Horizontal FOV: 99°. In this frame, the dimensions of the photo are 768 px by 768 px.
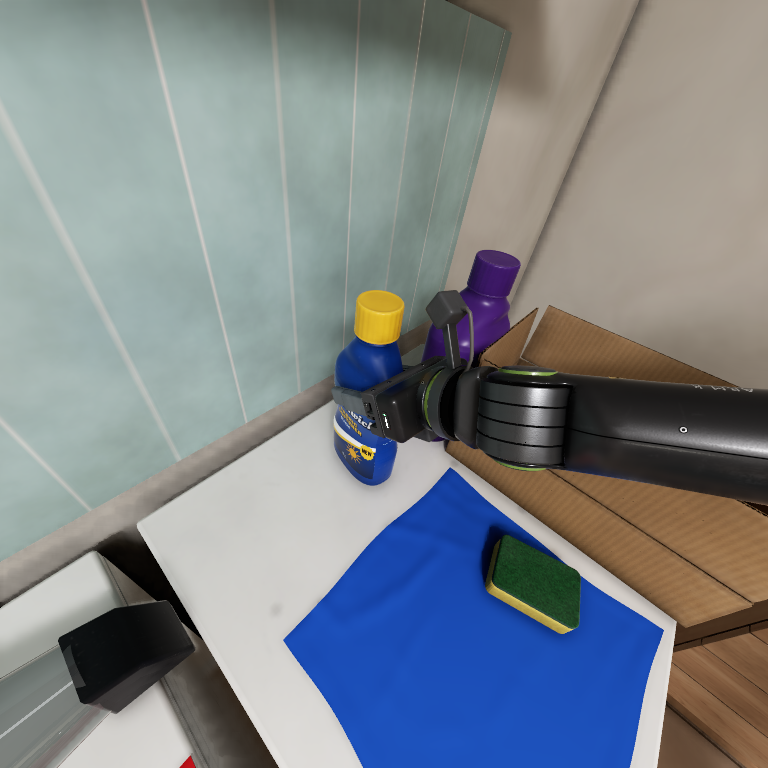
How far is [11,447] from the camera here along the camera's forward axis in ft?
0.963

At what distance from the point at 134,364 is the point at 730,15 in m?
1.312

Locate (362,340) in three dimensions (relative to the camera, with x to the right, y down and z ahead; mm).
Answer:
(-22, -45, 341)

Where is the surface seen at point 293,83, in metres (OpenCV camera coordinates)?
(-0.086, -0.285, 0.311)

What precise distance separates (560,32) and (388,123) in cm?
48.7

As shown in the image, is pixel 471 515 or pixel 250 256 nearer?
pixel 250 256

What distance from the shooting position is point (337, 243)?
0.455 metres

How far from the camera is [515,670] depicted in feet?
1.112

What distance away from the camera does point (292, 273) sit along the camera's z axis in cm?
42.4

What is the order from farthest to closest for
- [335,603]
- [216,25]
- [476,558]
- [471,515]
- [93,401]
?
[471,515], [476,558], [335,603], [93,401], [216,25]

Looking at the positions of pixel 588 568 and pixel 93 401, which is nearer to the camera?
pixel 93 401

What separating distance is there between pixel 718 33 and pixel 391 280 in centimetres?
93.6

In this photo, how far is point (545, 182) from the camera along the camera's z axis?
3.023ft

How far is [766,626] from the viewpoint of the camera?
68.8 cm

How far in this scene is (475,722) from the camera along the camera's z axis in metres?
0.307

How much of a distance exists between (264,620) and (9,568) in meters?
0.286

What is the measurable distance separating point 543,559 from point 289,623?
0.979 ft

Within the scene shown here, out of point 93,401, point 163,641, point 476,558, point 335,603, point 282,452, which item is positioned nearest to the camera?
point 163,641

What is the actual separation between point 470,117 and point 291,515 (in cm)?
66.1

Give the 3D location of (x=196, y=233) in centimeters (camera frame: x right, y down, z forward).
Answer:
(-18.0, -14.5, 31.5)

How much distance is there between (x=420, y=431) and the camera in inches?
12.27

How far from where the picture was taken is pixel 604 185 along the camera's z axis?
95.9 cm

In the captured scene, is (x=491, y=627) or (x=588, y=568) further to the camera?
(x=588, y=568)
